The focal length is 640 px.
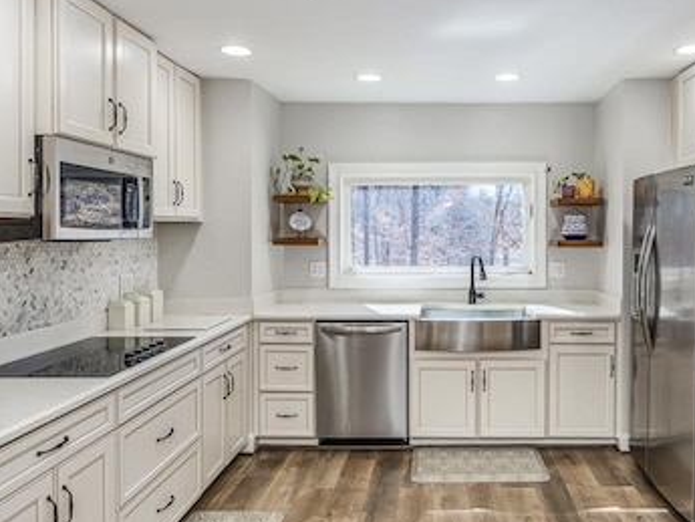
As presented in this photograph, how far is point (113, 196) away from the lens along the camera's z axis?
3026 mm

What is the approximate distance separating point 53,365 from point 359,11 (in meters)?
1.92

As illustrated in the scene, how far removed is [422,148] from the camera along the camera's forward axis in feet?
15.6

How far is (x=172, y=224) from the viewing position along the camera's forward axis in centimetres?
430

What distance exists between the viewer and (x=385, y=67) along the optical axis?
3.70m

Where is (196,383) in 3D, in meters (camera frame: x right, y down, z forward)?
(-0.73, 0.61, 3.32)

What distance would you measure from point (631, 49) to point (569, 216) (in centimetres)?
148

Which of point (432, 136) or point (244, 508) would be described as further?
point (432, 136)

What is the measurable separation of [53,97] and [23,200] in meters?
0.41

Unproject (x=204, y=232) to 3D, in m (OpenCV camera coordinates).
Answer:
(-0.89, -0.18, 4.24)

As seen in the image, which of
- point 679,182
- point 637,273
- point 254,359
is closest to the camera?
point 679,182

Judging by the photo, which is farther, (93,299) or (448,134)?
(448,134)

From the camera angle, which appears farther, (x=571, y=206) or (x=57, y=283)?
(x=571, y=206)

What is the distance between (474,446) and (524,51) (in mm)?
2481

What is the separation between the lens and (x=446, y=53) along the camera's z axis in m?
3.38

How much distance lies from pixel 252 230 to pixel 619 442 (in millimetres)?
2723

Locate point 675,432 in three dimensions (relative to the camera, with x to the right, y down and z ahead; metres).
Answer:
(1.64, 0.86, 3.02)

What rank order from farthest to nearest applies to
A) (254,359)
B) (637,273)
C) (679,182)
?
1. (254,359)
2. (637,273)
3. (679,182)

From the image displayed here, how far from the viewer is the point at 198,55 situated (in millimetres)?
3621

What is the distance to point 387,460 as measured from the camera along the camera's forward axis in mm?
4007

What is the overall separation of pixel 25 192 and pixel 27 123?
0.82 ft

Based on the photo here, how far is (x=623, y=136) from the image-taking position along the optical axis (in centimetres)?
392

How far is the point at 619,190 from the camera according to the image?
397cm
